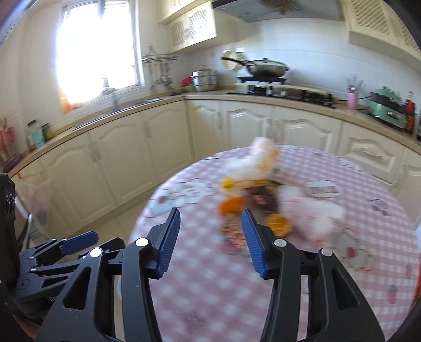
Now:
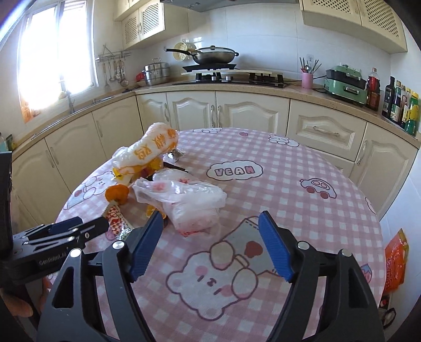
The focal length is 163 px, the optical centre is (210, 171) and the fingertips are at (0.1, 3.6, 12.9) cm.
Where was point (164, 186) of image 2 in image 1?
[299, 202]
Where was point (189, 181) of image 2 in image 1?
[307, 197]
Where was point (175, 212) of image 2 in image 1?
[318, 224]
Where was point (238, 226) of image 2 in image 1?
[341, 235]
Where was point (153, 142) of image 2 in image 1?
[270, 158]
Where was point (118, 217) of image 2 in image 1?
[239, 231]
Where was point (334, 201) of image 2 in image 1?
[390, 218]
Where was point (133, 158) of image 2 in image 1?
[254, 172]
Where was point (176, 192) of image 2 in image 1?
[313, 209]
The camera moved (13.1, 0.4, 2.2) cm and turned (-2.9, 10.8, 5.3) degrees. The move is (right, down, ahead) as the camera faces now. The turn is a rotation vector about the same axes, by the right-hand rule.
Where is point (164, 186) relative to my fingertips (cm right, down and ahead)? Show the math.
Match in image 1: (299, 202)
Lens distortion: too large to triangulate
Depth ≈ 17.4 cm
Right of the camera = (x - centre x) × depth / focal length = (164 - 210) × 17.4 / 163 = -4.9 cm
Down from the camera = (y - centre y) × depth / focal length = (186 - 171) × 17.4 / 163 = 1.6 cm
From the fingertips = (right, down, depth) - fingertips = (-4.9, 1.6, 17.4) - (0.1, 3.6, 12.9) = (-5.0, -2.0, 4.5) cm
Between the fingers? no
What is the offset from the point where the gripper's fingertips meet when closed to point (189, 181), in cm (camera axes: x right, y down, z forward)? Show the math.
Match in image 1: (307, 197)
Lens distortion: too large to triangulate
Depth ≈ 20.7 cm
Right of the camera = (x - centre x) × depth / focal length = (189 - 210) × 20.7 / 163 = -2.7 cm
Down from the camera = (y - centre y) × depth / focal length = (181 - 171) × 20.7 / 163 = 1.3 cm
From the fingertips = (right, down, depth) - fingertips = (-2.7, 1.3, 20.7) - (0.1, 3.6, 12.9) = (-2.8, -2.3, 7.8) cm
Between the fingers? no
